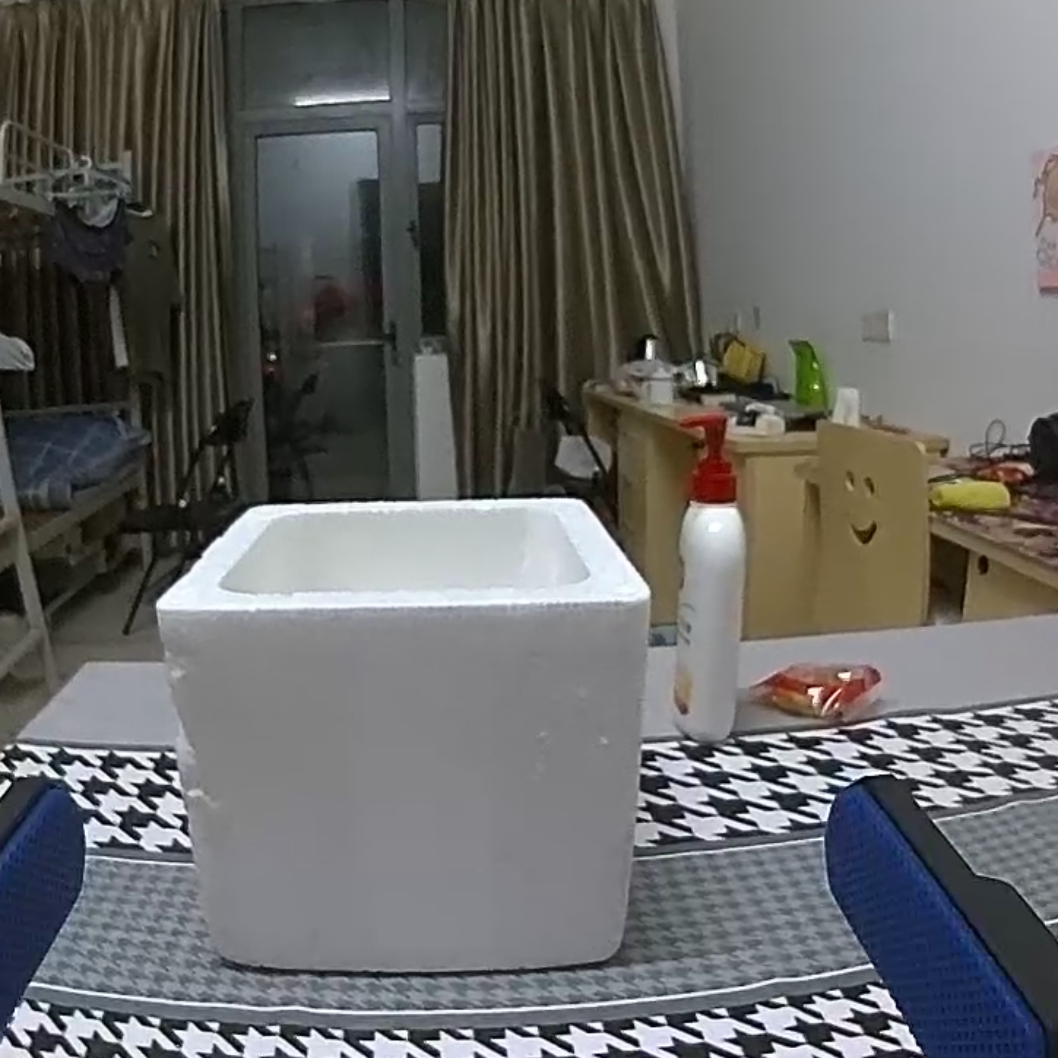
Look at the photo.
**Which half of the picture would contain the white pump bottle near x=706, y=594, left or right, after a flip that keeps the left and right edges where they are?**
right

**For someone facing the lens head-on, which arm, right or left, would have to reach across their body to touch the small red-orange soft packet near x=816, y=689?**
right

